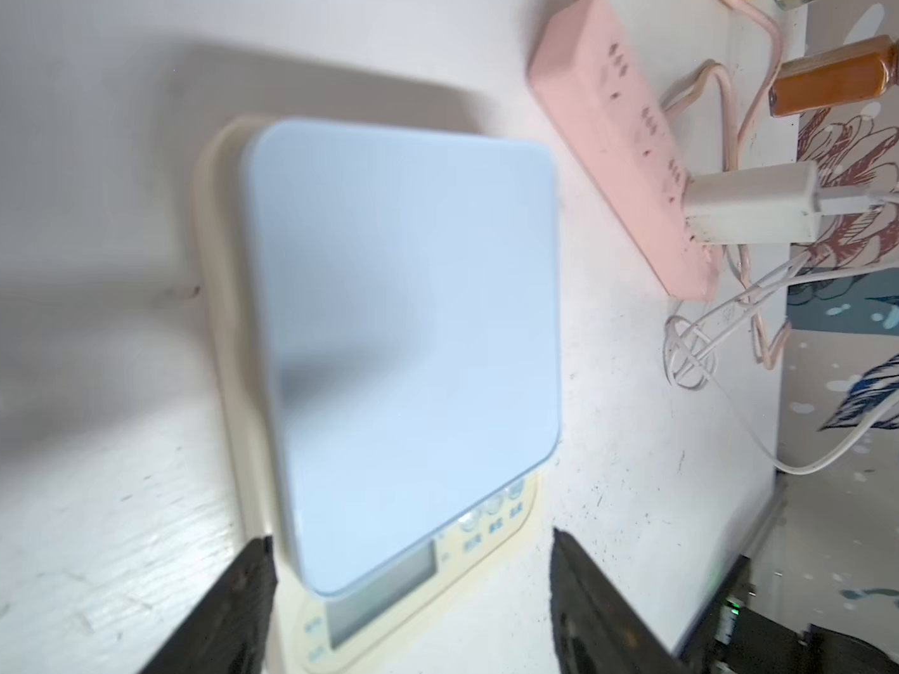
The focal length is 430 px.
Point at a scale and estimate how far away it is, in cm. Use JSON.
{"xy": [379, 242], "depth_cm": 12.7}
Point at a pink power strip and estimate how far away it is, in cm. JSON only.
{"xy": [595, 94], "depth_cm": 19.8}
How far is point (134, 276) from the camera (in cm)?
11.7
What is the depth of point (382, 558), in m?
0.135
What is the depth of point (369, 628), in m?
0.153
